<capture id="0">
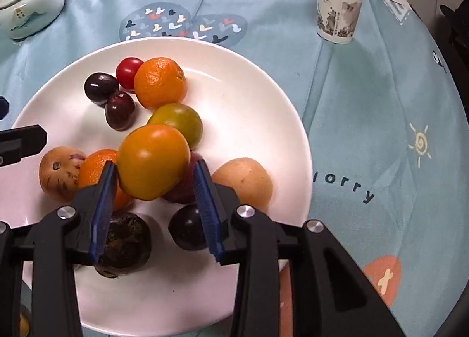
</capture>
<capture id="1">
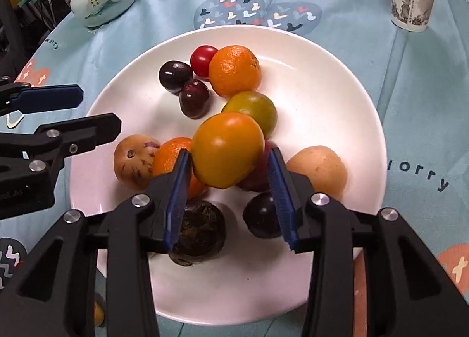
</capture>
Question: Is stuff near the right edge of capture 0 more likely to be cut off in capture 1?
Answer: yes

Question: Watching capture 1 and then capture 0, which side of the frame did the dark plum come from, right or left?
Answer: right

